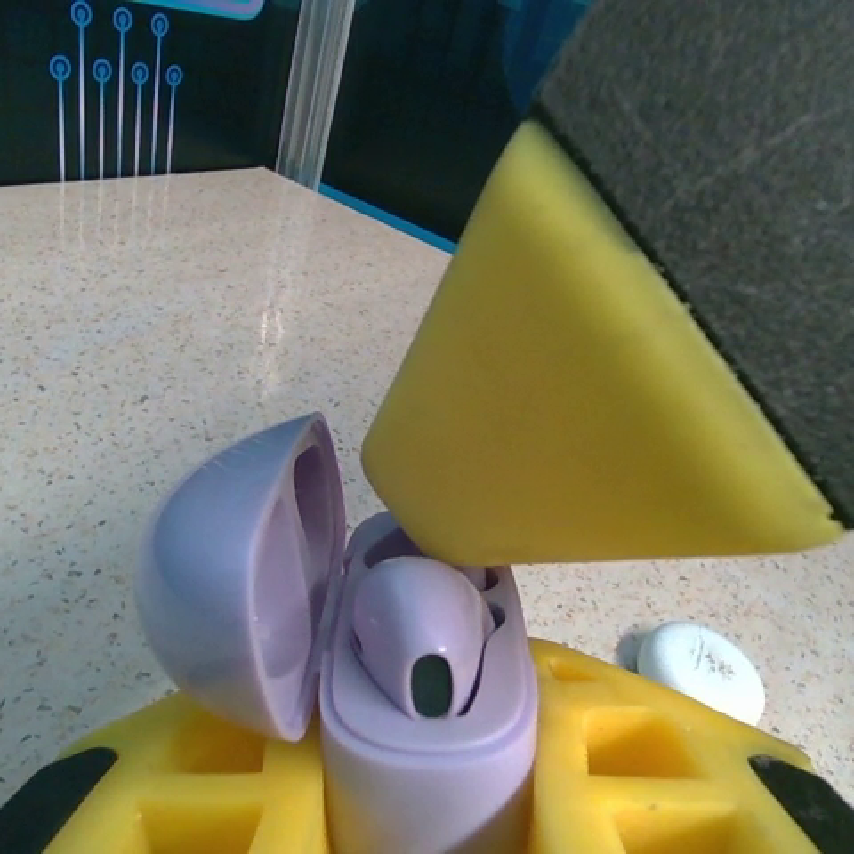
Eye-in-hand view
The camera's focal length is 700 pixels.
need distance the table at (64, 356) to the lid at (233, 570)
14.0 inches
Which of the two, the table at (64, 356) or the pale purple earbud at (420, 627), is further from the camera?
the table
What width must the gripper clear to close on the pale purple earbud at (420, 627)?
0.5 inches
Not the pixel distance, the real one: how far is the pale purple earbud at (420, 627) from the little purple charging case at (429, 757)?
0.4 inches
